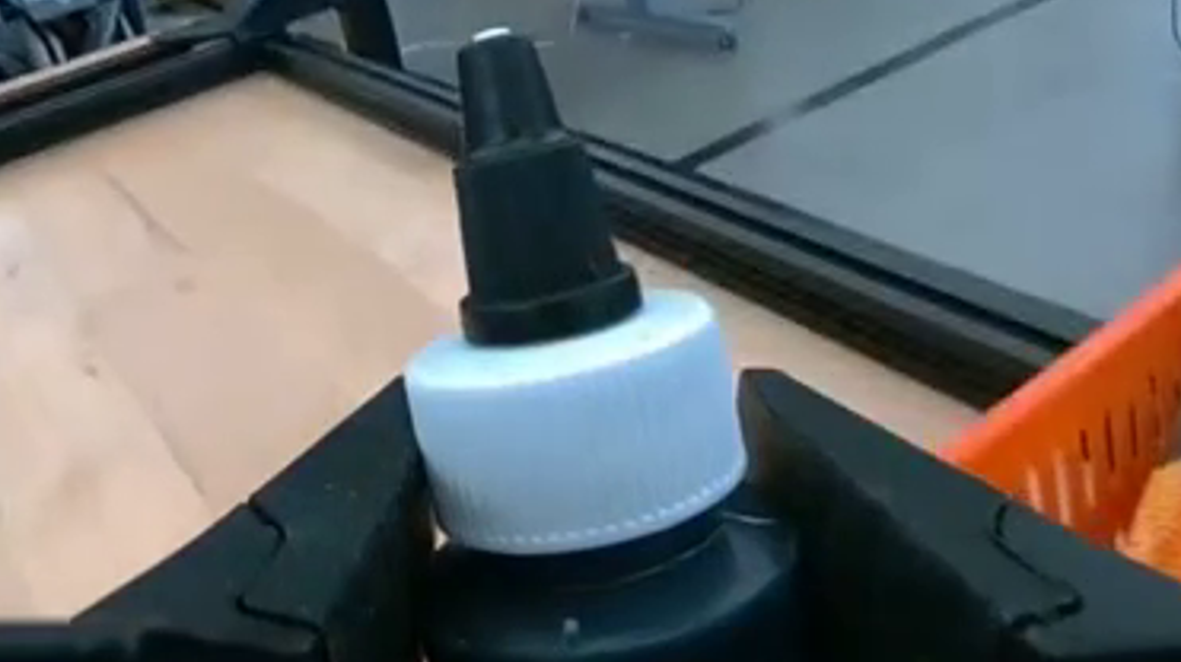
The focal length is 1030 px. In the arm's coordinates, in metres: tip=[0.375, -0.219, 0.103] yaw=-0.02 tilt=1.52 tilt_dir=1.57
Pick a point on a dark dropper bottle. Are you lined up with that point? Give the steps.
Dark dropper bottle: pixel (580, 491)
Spot straight below the gripper: (581, 411)
Offset right in the image ≈ -0.001 m
Offset up in the image ≈ -0.026 m
Image right, in the arm's axes = (cos(yaw), sin(yaw)) = (cos(-0.02), sin(-0.02)) = (1.000, -0.020)
Image up, in the arm's axes = (-sin(yaw), cos(yaw)) = (0.020, 1.000)
Move = offset right × image right + offset up × image up = -0.001 × (1.000, -0.020) + (-0.026) × (0.020, 1.000) = (-0.002, -0.026) m
Target = tip + move = (0.375, -0.219) + (-0.002, -0.026) = (0.373, -0.245) m
Length of the move = √((-0.002)² + (-0.026)²) = 0.026 m
Lined up (within 0.02 m)? 0.026 ≥ 0.02, so no
